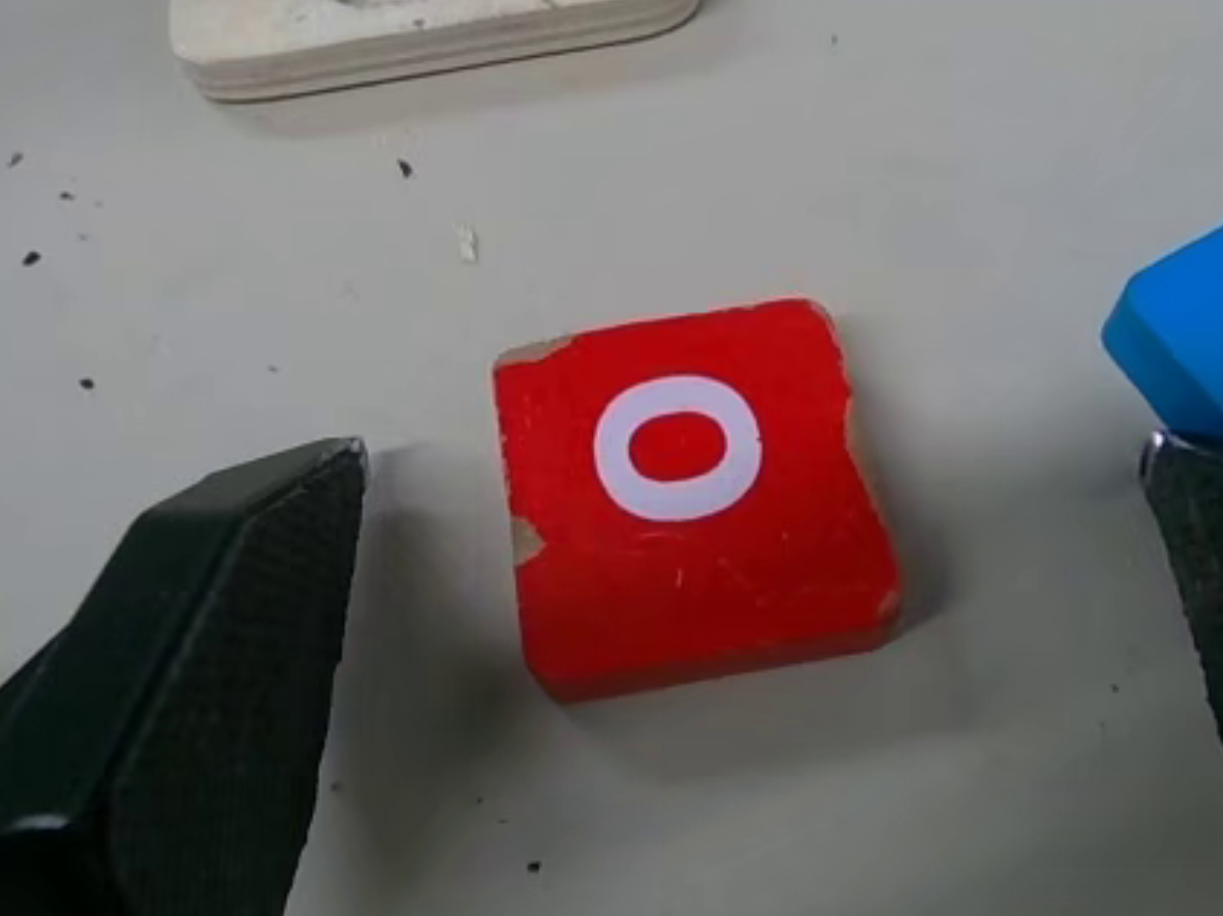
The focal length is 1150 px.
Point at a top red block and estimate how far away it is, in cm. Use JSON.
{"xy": [696, 520], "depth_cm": 10.1}
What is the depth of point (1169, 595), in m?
0.104
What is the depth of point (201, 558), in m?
0.072
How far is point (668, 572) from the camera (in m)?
0.100
